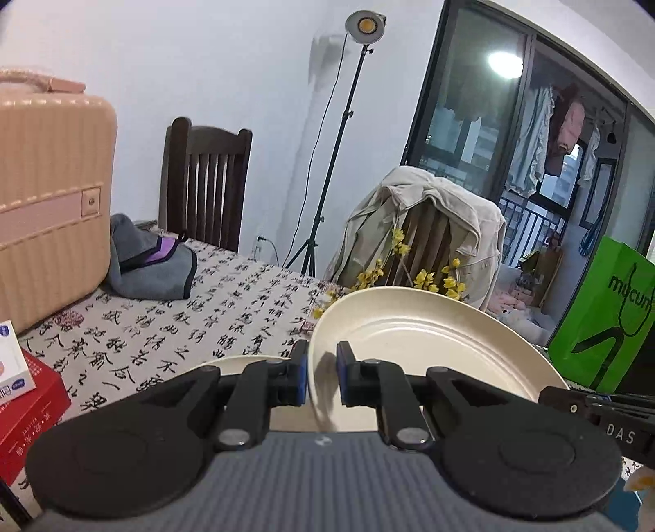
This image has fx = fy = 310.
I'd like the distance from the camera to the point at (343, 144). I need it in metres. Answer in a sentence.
From the viewpoint of this photo, the point at (343, 144) is 1.544 metres away.
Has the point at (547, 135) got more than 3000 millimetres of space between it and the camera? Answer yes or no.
No.
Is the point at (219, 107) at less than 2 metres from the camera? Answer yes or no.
Yes.
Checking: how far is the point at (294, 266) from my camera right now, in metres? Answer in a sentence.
The range from the camera to the point at (294, 266) is 1.799 metres.
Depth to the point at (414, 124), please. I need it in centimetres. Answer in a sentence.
Along the camera's viewing axis, the point at (414, 124) is 166.5 centimetres out.
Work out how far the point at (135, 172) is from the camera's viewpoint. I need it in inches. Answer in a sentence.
Seen from the camera, the point at (135, 172) lies at a depth of 21.0 inches.
